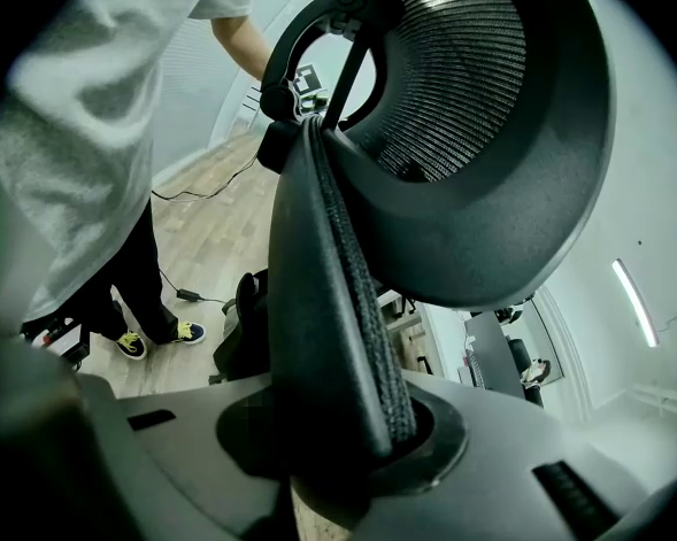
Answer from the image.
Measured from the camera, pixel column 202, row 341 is seventy-three centimetres away.
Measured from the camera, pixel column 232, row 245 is one hundred fourteen centimetres away.
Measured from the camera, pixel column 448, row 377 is sixty centimetres away.
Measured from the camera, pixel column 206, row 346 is seventy-three centimetres away.
